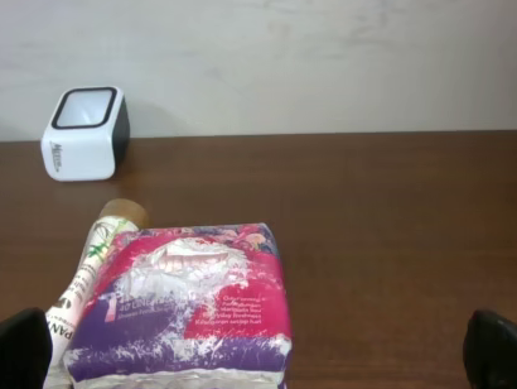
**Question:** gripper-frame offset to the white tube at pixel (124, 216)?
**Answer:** left by 113 millimetres, down by 106 millimetres, forward by 242 millimetres

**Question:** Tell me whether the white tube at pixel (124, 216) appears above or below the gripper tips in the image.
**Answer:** above

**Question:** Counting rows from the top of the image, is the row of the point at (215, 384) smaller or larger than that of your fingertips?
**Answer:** larger

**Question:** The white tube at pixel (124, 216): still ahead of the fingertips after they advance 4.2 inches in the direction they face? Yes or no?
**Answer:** yes

